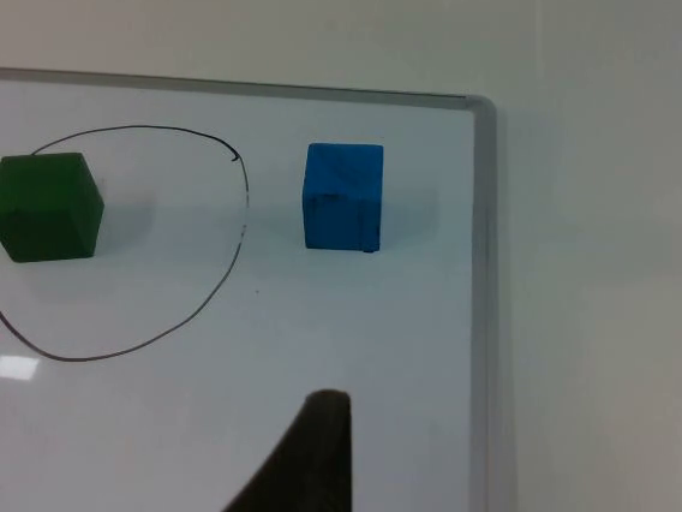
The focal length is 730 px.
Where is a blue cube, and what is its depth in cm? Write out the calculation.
Position in the image: (342, 176)
Edge pixels: (340, 249), (344, 145)
Span in pixels = √((344 - 340)² + (249 - 145)²) = 104 px
True span ≈ 6.8 cm
Distance from the camera = focal length × true span / span in pixels = 730 × 6.8 / 104 = 47.7 cm
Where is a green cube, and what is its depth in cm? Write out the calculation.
Position in the image: (52, 206)
Edge pixels: (51, 154), (51, 260)
Span in pixels = 260 - 154 = 106 px
True span ≈ 6.7 cm
Distance from the camera = focal length × true span / span in pixels = 730 × 6.7 / 106 = 46.1 cm
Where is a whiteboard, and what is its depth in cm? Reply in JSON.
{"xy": [163, 427], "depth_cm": 40.3}
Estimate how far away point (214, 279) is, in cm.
47.0
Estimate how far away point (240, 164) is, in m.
0.54
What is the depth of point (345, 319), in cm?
44.8
